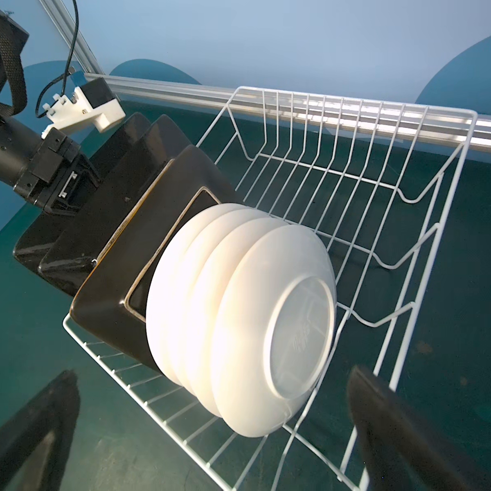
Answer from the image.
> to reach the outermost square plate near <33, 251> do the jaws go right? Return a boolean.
False
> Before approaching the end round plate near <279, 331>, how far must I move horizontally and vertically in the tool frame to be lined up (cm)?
right: 6.4; down: 9.7
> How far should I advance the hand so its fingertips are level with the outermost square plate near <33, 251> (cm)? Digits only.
18.0
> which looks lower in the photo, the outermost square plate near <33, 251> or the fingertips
The fingertips
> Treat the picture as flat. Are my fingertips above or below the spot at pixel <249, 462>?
Above
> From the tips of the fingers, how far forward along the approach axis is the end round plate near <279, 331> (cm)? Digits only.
11.8
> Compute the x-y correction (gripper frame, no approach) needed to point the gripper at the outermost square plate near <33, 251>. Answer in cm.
left: 18.0; down: 5.7
